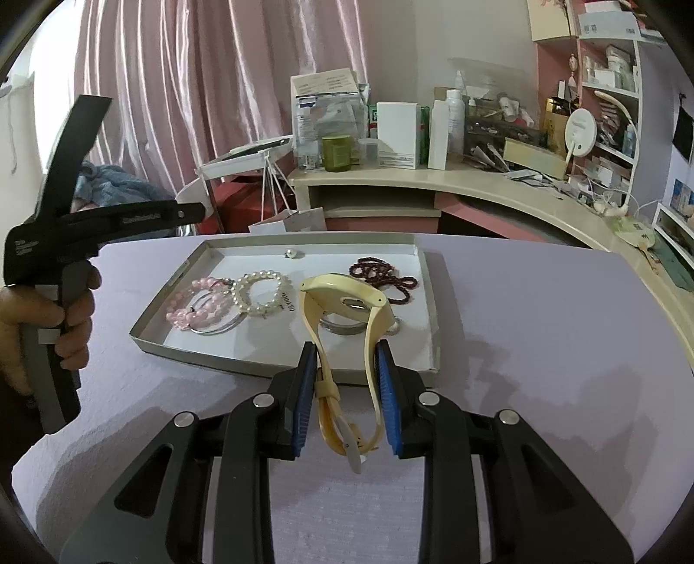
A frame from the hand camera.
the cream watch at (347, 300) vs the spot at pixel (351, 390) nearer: cream watch at (347, 300)
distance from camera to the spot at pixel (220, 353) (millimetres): 227
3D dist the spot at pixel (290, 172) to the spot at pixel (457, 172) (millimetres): 469
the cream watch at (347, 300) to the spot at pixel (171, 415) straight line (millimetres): 187
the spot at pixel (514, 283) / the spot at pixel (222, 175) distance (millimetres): 690
